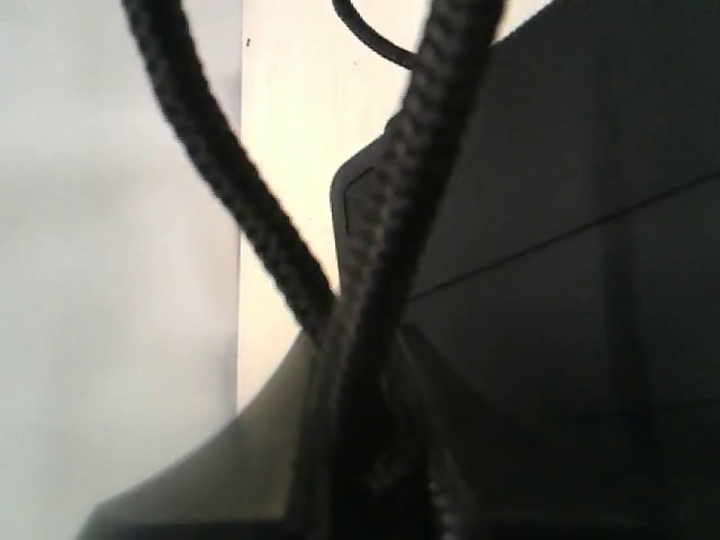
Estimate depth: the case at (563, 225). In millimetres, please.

123 millimetres.

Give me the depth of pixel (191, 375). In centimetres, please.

I'd say 41.2 centimetres.

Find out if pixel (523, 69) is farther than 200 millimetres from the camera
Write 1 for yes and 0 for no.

0

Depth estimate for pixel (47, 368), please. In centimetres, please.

About 36.3 centimetres from the camera.

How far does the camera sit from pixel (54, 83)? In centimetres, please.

I'd say 40.7 centimetres.

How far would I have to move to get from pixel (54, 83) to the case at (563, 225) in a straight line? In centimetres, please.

~40.6 centimetres

